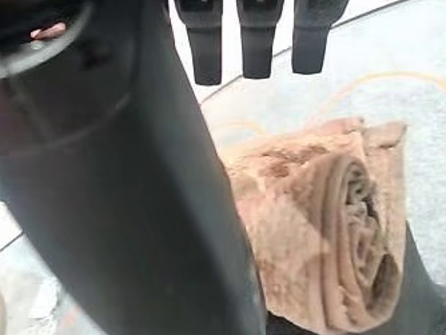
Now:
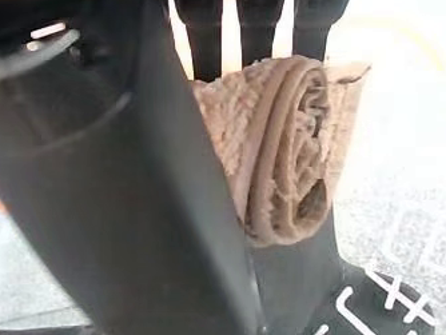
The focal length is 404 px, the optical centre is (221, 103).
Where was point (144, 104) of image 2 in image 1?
on the gripper
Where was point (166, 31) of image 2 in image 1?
on the gripper
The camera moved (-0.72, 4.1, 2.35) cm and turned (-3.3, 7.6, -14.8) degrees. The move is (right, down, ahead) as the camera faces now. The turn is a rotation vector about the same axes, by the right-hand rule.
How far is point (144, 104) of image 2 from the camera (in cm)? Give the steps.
Same point in image 1: it moves with the camera, so can't triangulate
Estimated depth ≈ 6.7 cm
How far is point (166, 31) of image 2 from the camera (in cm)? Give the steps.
Same point in image 1: it moves with the camera, so can't triangulate
Estimated depth ≈ 7.2 cm
